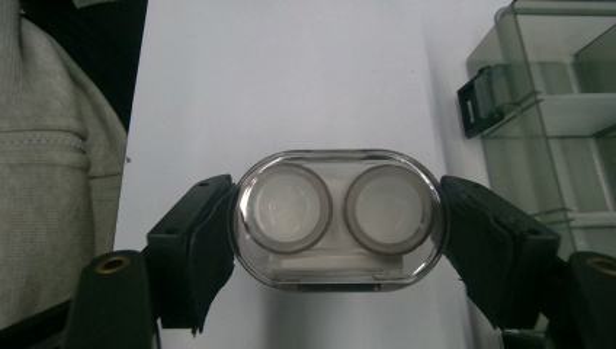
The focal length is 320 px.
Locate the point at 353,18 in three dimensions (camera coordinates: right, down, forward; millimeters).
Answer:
(27, -91, 184)

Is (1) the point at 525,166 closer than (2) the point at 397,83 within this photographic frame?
Yes

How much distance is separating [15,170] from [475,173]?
23.4 cm

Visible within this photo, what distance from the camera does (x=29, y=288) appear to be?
0.152 metres

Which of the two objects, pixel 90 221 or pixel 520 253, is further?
pixel 90 221

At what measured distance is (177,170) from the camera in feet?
0.505

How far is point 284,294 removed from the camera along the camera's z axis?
0.464ft

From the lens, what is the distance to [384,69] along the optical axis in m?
0.176

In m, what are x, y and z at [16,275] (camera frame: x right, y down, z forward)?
(-0.137, 0.048, 0.148)

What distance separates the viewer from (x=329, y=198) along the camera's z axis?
8.2cm

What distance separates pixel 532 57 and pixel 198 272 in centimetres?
20.5

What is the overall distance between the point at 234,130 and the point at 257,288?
0.078 m

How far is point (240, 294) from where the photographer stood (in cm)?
14.0

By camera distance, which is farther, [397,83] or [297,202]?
[397,83]

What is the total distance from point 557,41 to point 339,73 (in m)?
0.114

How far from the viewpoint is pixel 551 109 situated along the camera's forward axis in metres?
0.137

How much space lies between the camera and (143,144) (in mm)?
156

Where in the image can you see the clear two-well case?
(339, 218)
